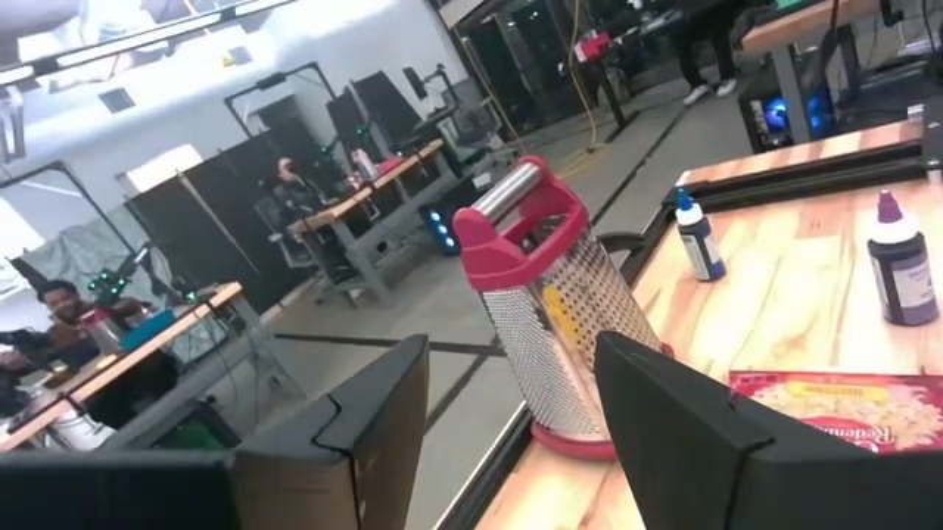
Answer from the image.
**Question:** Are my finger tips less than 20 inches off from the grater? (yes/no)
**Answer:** Yes

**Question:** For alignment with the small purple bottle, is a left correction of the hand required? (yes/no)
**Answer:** No

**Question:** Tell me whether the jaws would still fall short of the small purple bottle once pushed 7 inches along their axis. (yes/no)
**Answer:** Yes

